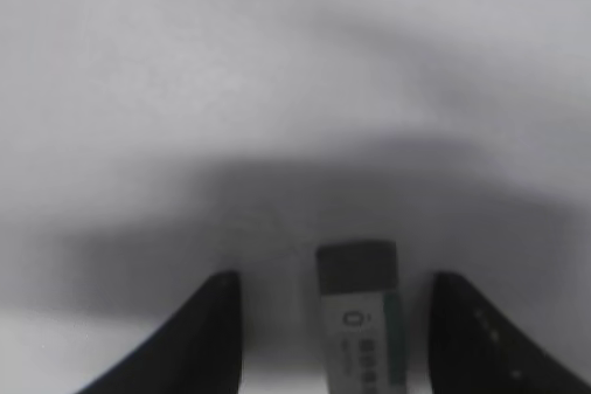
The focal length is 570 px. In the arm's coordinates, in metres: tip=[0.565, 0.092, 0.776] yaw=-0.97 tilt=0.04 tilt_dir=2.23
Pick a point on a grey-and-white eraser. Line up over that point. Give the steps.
Grey-and-white eraser: pixel (362, 364)
Where the gripper would land: (332, 313)
Gap right in the picture ≈ 0.006 m
Gap up in the picture ≈ -0.005 m
Picture right, in the arm's axes = (cos(yaw), sin(yaw)) = (cos(-0.97), sin(-0.97)) = (0.565, -0.825)
Picture up, in the arm's axes = (-sin(yaw), cos(yaw)) = (0.825, 0.565)
Move = gap right * picture right + gap up * picture up = 0.006 * (0.565, -0.825) + (-0.005) * (0.825, 0.565) = (-0.001, -0.008) m
New position = tip + move = (0.565, 0.092) + (-0.001, -0.008) = (0.564, 0.084) m
Distance to move = sqrt((-0.001)^2 + (-0.008)^2) = 0.008 m
Lined up before the move (within 0.02 m)? 0.008 < 0.02, so yes
